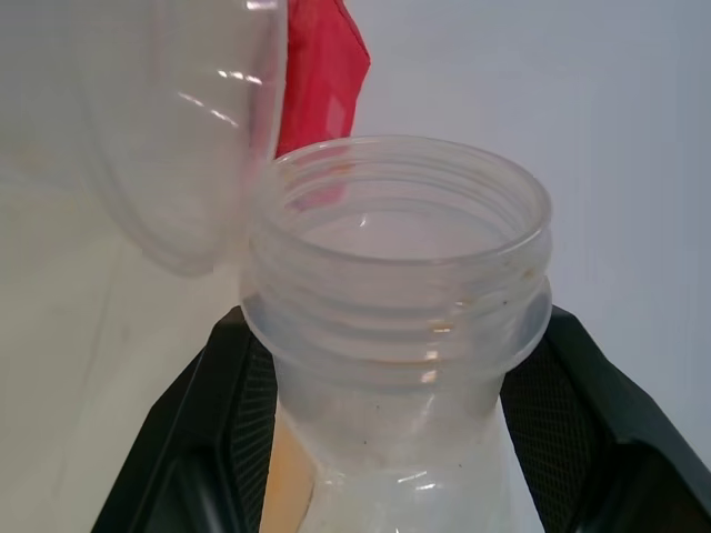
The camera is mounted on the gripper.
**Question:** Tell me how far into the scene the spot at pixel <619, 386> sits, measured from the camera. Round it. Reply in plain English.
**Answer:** That's 6cm.

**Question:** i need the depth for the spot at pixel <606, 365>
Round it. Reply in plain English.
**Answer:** The spot at pixel <606, 365> sits about 7cm away.

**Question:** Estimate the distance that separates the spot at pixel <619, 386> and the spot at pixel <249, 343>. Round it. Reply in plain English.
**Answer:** ~6cm

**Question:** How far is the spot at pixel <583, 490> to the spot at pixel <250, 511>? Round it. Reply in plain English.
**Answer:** My estimate is 5cm.

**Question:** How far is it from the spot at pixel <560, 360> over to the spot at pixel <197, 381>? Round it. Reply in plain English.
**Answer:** It comes to 6cm.

